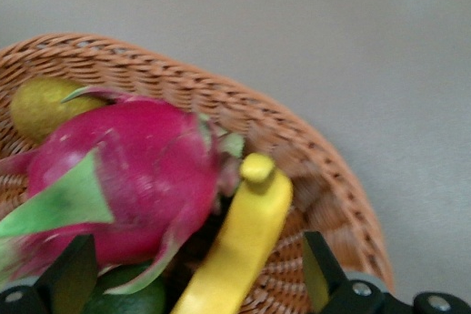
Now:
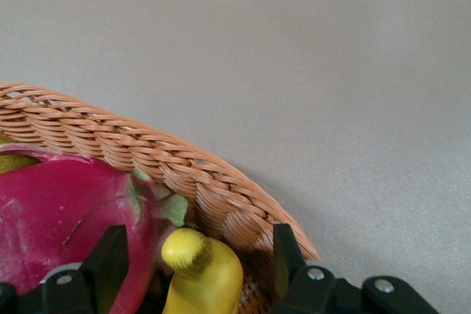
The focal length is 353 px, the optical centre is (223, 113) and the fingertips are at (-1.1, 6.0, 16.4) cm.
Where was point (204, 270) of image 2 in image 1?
[268, 187]
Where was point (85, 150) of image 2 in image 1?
[146, 94]
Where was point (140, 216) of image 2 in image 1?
[210, 146]
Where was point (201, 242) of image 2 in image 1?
[272, 163]
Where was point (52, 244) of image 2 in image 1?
[146, 164]
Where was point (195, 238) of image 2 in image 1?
[268, 160]
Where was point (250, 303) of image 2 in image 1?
[288, 222]
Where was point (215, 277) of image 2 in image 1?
[275, 194]
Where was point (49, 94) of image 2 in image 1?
[116, 43]
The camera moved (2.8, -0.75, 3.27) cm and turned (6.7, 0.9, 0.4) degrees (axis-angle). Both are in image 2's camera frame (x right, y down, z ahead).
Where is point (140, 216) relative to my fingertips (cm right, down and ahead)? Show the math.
In image 1: (210, 146)
Lens distortion: small
With the camera's turn undone = (210, 146) rotated by (-6.7, -0.9, -0.4) degrees = (205, 188)
Parallax in x = 205 − 140 = 65 px
Pixels from centre = 205 − 223 = -18 px
Depth = (focal length × move right − pixels from centre × move ahead) ÷ parallax = (353 × 2.8 − (-18) × 3.27) ÷ 65 = (988.4 − (-58.86)) ÷ 65 = 1047.26 ÷ 65 = 16.1 cm
Right of the camera = (x − centre x) × depth ÷ focal length = (140 − 223) × 16.1 ÷ 353 = -3.8 cm
Down from the camera = (y − centre y) × depth ÷ focal length = (216 − 113) × 16.1 ÷ 353 = 4.7 cm
Offset = (right, down, depth) − fingertips = (-3.8, 4.7, 16.1) − (-1.1, 6.0, 16.4) = (-2.7, -1.3, -0.3) cm
If I closed now, would that point be between the fingertips? maybe
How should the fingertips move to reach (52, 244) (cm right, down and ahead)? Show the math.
In image 1: (146, 164)
Lens distortion: small
With the camera's turn undone = (146, 164) rotated by (-6.7, -0.9, -0.4) degrees = (139, 208)
Parallax in x = 139 − 52 = 87 px
Pixels from centre = 139 − 223 = -84 px
Depth = (focal length × move right − pixels from centre × move ahead) ÷ parallax = (353 × 2.8 − (-84) × 3.27) ÷ 87 = (988.4 − (-274.68)) ÷ 87 = 1263.08 ÷ 87 = 14.5 cm
Right of the camera = (x − centre x) × depth ÷ focal length = (52 − 223) × 14.5 ÷ 353 = -7.0 cm
Down from the camera = (y − centre y) × depth ÷ focal length = (244 − 113) × 14.5 ÷ 353 = 5.4 cm
Offset = (right, down, depth) − fingertips = (-7.0, 5.4, 14.5) − (-1.1, 6.0, 16.4) = (-5.9, -0.6, -1.9) cm
If I closed now, would that point be between the fingertips? no
